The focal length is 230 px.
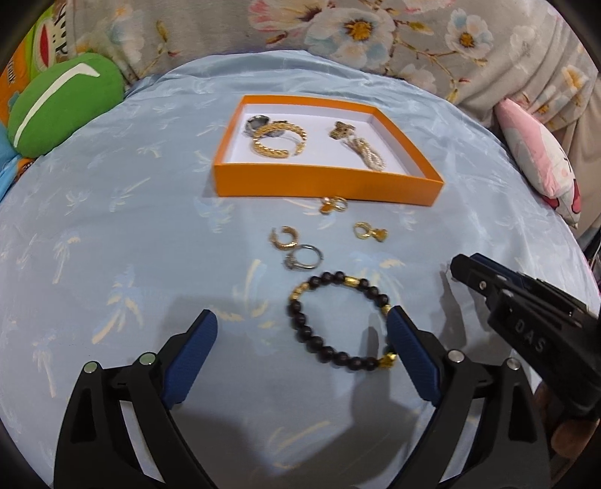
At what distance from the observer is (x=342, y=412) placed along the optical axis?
92 mm

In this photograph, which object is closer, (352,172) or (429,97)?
(352,172)

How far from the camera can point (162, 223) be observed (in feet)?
0.511

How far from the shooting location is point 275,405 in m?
0.093

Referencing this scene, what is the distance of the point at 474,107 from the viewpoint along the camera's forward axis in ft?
1.508

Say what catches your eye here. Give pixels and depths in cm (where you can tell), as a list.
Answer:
- green plush (68, 102)
- orange box (327, 184): 18.1 cm
- dark bead bracelet (331, 279)
- gold bangle (278, 141)
- pink pillow (537, 151)
- silver ring (306, 258)

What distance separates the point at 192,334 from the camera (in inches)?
3.31

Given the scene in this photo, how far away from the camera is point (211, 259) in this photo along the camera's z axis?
142 millimetres

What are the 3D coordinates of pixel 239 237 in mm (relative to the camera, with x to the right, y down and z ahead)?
(-42, -5, 156)

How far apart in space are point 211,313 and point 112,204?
16.3cm

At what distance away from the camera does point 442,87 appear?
18.13 inches

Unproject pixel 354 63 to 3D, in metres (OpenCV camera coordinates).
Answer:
(0.139, -0.464, 0.448)

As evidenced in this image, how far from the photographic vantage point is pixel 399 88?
1.424ft

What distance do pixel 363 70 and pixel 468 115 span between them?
0.356m

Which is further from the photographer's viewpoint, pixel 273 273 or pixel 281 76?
pixel 281 76

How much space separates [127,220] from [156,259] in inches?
2.26

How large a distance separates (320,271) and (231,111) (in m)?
0.310

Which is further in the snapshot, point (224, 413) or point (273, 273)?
point (273, 273)
